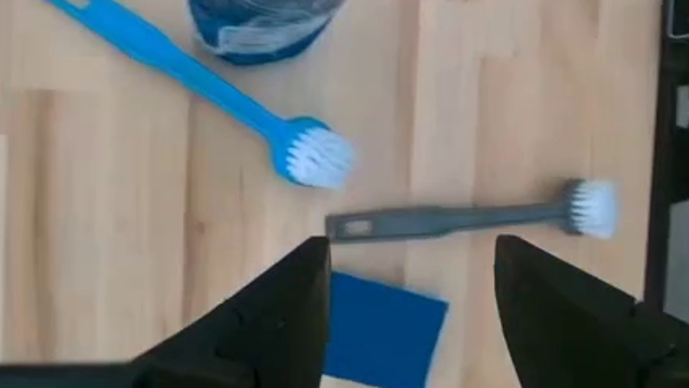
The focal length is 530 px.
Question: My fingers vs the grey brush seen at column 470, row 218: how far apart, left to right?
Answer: 5.5 centimeters right

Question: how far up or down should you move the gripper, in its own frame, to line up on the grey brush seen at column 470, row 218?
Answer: 8.9 centimeters down

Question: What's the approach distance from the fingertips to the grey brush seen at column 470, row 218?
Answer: Approximately 21.3 centimeters

